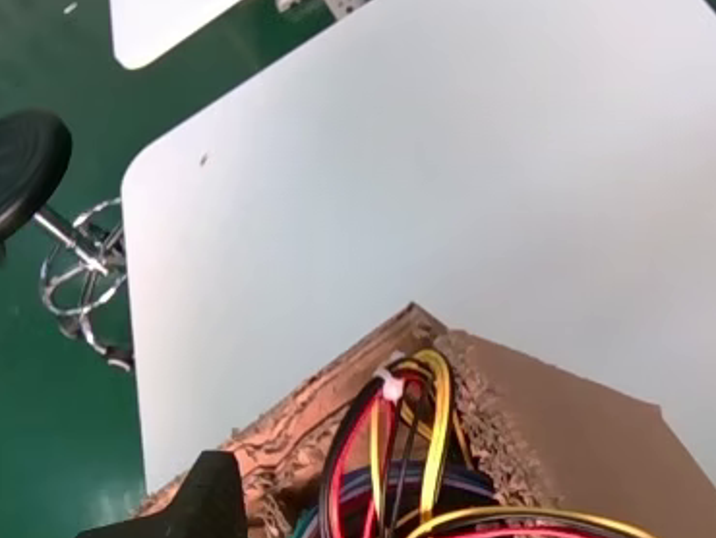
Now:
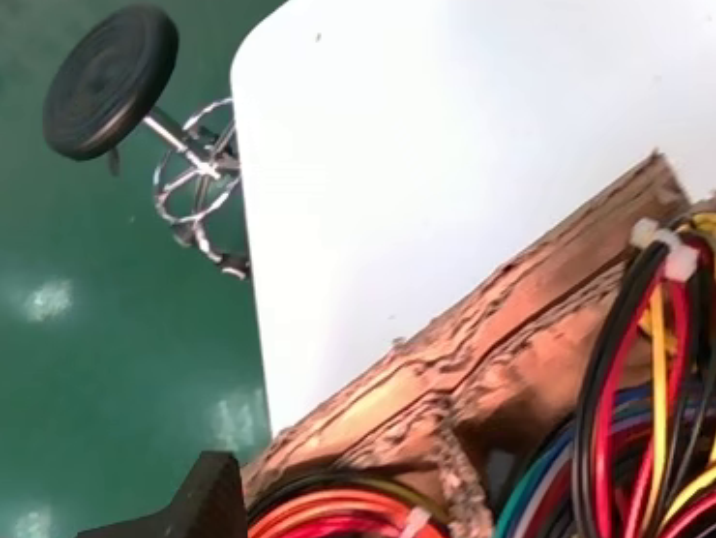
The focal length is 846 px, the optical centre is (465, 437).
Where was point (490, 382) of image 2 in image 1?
[302, 460]
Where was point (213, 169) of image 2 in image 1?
[102, 265]
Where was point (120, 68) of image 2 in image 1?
[12, 168]
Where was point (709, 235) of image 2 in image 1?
[422, 367]
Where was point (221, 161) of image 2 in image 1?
[110, 258]
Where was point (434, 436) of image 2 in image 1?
[261, 500]
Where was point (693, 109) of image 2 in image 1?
[516, 243]
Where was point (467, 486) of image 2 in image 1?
[283, 535]
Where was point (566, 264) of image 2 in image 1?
[352, 377]
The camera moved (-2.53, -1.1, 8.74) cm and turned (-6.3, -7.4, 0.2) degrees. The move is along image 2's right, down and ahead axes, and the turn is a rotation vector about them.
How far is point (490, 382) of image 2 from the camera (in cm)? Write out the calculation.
In image 1: (302, 460)
Lens distortion: small
Corrected for the turn = (302, 460) rotated by (6.3, 7.4, -0.2) degrees = (413, 367)
Shift in x = 413 - 490 = -77 px
Pixels from centre = 413 - 465 = -52 px
Depth = (focal length * move right - pixels from centre * move ahead) / shift = (846 * (-2.53) - (-52) * 8.74) / (-77) = (-2140.38 - (-454.48)) / (-77) = -1685.9 / (-77) = 21.9 cm
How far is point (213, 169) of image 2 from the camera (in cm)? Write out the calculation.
In image 1: (102, 265)
Lens distortion: small
Corrected for the turn = (102, 265) rotated by (6.3, 7.4, -0.2) degrees = (216, 177)
Shift in y = 177 - 169 = 8 px, too small to triangulate
Depth: about 179.4 cm
